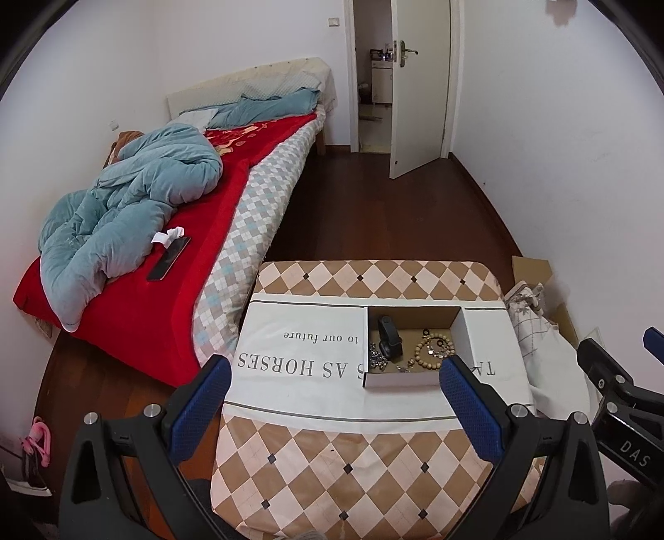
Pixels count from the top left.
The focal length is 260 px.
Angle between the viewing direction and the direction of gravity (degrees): 43
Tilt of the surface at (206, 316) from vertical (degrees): 56
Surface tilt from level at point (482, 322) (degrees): 0
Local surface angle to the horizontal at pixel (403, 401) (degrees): 1
